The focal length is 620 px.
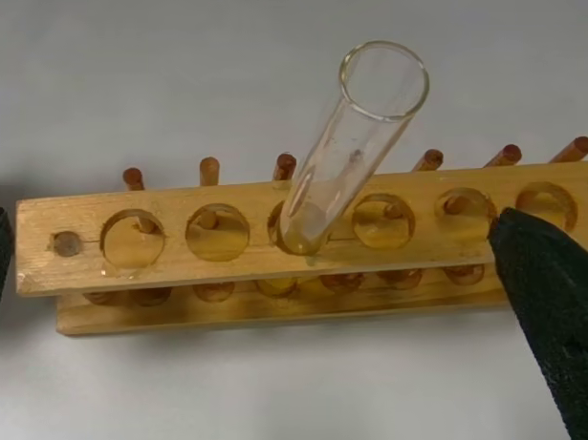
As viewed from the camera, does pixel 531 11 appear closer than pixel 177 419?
No

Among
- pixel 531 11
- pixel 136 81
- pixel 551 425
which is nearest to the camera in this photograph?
pixel 551 425

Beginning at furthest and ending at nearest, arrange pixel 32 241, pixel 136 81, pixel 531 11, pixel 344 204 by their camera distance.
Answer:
pixel 531 11
pixel 136 81
pixel 32 241
pixel 344 204

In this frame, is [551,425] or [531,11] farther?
[531,11]

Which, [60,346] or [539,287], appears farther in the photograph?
[60,346]

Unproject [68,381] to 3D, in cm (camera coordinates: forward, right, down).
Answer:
(27.2, -10.5, 7.5)

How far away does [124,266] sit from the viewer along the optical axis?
211 millimetres

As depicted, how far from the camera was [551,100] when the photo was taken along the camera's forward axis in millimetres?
358

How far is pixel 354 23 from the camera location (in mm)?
363

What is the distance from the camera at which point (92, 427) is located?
26.7cm

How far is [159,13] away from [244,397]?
22.0 cm

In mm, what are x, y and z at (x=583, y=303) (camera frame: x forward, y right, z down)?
(99, 43, 13)

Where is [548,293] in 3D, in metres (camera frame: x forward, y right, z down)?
(0.108, 0.041, 0.012)

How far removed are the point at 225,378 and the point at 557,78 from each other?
24.4 centimetres

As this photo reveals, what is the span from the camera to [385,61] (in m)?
0.133

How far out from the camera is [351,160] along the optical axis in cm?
15.0

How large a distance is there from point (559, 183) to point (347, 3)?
183 mm

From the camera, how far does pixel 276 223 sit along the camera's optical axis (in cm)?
22.0

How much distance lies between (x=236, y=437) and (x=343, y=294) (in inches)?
3.21

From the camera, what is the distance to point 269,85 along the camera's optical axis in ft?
1.121

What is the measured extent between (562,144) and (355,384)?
0.559 feet

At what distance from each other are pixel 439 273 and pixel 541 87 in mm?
132

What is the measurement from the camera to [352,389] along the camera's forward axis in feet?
0.948
